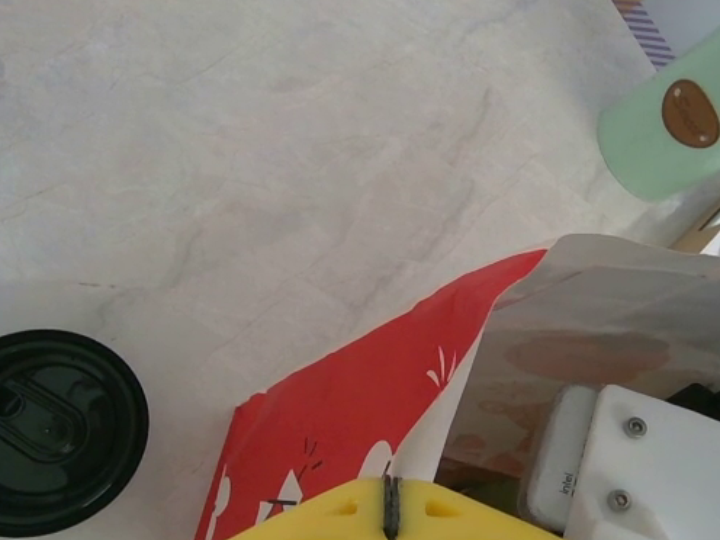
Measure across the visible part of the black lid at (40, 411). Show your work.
Real size ≈ 9.0 cm
Edges: (40, 331), (40, 534)
Size in pixels = 534 − 331 = 203 px
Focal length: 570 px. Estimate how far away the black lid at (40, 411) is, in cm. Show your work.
Distance from the camera = focal length × real size / size in pixels = 570 × 9.0 / 203 = 25.3 cm
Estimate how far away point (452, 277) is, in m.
0.41
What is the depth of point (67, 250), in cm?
30.9
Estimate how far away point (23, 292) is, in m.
0.29
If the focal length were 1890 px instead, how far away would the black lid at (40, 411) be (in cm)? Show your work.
Distance from the camera = focal length × real size / size in pixels = 1890 × 9.0 / 203 = 83.8 cm
